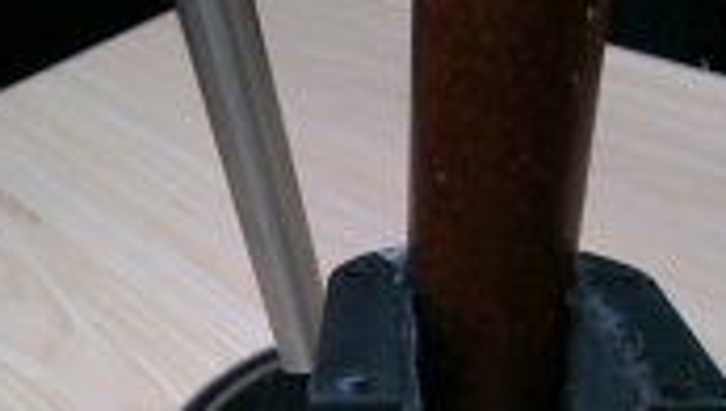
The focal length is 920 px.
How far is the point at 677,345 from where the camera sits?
7.8 cm

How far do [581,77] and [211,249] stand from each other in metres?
0.375

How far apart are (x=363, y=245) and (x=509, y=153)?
34.8 cm

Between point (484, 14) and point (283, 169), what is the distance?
0.535 ft

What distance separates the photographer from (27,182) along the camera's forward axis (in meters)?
0.522

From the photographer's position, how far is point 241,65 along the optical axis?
218 millimetres

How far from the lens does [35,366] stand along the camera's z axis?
396 mm

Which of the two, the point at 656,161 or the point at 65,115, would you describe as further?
the point at 65,115

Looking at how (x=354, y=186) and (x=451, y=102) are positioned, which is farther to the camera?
(x=354, y=186)

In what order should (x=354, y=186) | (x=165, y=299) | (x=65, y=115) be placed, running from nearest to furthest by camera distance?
(x=165, y=299), (x=354, y=186), (x=65, y=115)

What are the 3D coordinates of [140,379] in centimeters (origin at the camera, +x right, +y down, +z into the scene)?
(-9.2, 7.3, 37.9)

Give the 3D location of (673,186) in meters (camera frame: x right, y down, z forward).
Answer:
(0.147, -0.009, 0.428)

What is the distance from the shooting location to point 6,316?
1.402 feet

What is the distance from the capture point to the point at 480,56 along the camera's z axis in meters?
0.080

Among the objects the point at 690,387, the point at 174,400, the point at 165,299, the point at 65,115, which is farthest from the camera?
the point at 65,115

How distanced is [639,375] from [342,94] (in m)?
0.483

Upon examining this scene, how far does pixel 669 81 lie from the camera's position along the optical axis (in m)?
0.504

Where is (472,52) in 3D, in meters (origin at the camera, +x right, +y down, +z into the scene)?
(0.010, -0.013, 0.080)

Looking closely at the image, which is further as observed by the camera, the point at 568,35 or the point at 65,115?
the point at 65,115

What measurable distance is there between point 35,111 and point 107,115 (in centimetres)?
5.6

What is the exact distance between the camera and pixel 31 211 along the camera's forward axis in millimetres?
497

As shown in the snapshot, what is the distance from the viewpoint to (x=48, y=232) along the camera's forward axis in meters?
0.480
